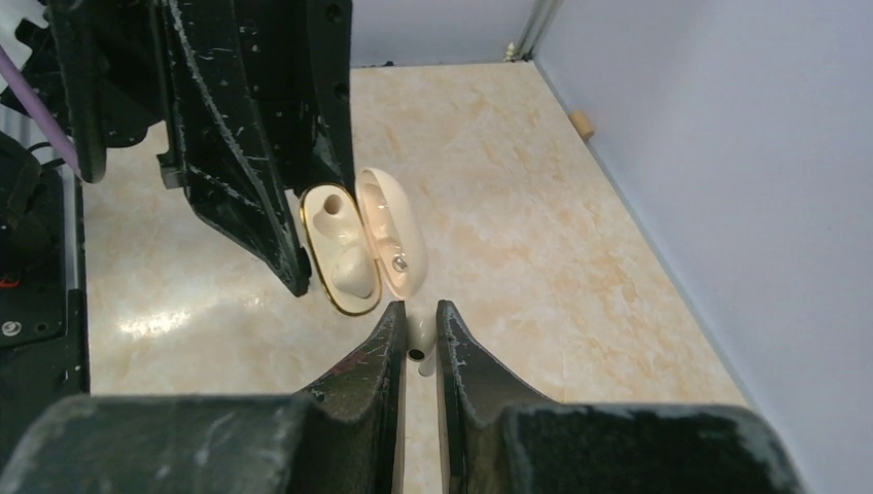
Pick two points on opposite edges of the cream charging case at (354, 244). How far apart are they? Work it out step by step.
True span: about 4.1 cm
Endpoints: (313, 259), (416, 223)
Span in pixels = sqrt((416 - 313)^2 + (259 - 223)^2) = 109 px
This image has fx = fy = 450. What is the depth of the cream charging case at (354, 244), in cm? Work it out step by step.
Depth = focal length * true span / span in pixels = 450 * 4.1 / 109 = 16.9 cm
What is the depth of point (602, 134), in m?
0.75
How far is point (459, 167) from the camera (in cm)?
65.0
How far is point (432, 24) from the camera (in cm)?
76.5
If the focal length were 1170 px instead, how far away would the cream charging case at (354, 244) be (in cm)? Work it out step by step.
Depth = focal length * true span / span in pixels = 1170 * 4.1 / 109 = 44.0 cm
